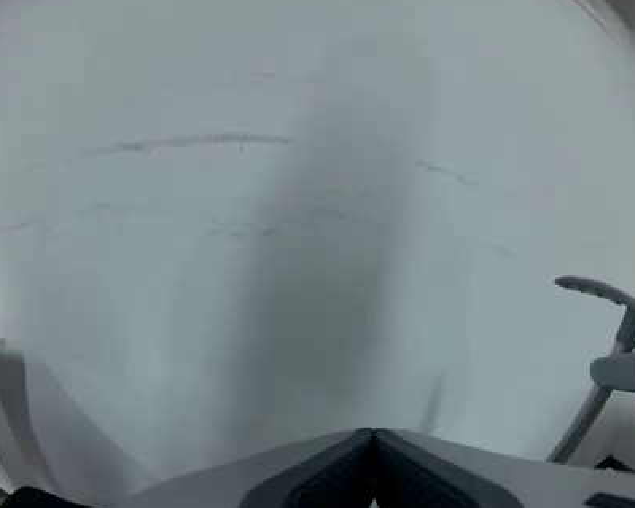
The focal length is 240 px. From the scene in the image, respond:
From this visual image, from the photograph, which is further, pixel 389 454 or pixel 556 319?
pixel 556 319

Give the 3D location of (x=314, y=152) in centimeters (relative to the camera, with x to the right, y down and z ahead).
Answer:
(-0.8, -14.4, 34.5)

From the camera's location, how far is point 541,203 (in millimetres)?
354

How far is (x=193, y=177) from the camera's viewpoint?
34.0 centimetres

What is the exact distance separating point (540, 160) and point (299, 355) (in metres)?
0.588

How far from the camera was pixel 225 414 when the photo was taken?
1.094 ft

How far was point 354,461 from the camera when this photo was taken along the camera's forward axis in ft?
0.231

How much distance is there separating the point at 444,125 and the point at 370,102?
0.126m

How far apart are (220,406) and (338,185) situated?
15.06 inches

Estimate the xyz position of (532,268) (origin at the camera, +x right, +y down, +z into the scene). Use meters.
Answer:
(0.408, 0.007, 0.350)

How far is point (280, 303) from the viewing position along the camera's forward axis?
34.1 centimetres

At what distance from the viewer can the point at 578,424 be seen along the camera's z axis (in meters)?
0.342

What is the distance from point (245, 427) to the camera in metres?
0.333

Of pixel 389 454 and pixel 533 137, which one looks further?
pixel 533 137

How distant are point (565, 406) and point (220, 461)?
34.21 inches

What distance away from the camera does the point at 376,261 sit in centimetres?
34.5
